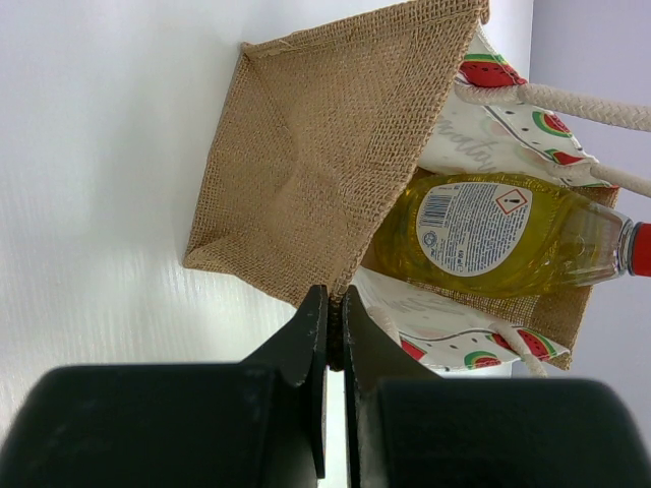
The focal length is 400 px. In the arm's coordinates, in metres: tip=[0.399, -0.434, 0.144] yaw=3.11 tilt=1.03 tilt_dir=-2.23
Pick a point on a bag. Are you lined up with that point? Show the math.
Bag: pixel (333, 106)
Going straight down, the gripper lands at: (280, 283)
Offset right in the picture ~ 0.016 m
Offset up in the picture ~ 0.075 m
Picture right, in the arm's axes = (cos(yaw), sin(yaw)) = (cos(3.11), sin(3.11)) = (-1.000, 0.032)
Picture up, in the arm's axes = (-sin(yaw), cos(yaw)) = (-0.032, -1.000)
Move = offset right * picture right + offset up * picture up = 0.016 * (-1.000, 0.032) + 0.075 * (-0.032, -1.000) = (-0.018, -0.074) m
New position = tip + move = (0.399, -0.434) + (-0.018, -0.074) = (0.381, -0.508) m
Distance to move = sqrt((-0.018)**2 + (-0.074)**2) = 0.076 m
Lined up (within 0.02 m)? 0.076 >= 0.02, so no
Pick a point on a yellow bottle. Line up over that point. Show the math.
Yellow bottle: pixel (500, 236)
Going straight down, the gripper lands at: (280, 283)
Offset right in the picture ~ 0.160 m
Offset up in the picture ~ 0.012 m
Picture right, in the arm's axes = (cos(yaw), sin(yaw)) = (cos(3.11), sin(3.11)) = (-1.000, 0.032)
Picture up, in the arm's axes = (-sin(yaw), cos(yaw)) = (-0.032, -1.000)
Move = offset right * picture right + offset up * picture up = 0.160 * (-1.000, 0.032) + 0.012 * (-0.032, -1.000) = (-0.160, -0.007) m
New position = tip + move = (0.399, -0.434) + (-0.160, -0.007) = (0.239, -0.441) m
Distance to move = sqrt((-0.160)**2 + (-0.007)**2) = 0.160 m
Already lined up (within 0.02 m)? 0.160 >= 0.02, so no
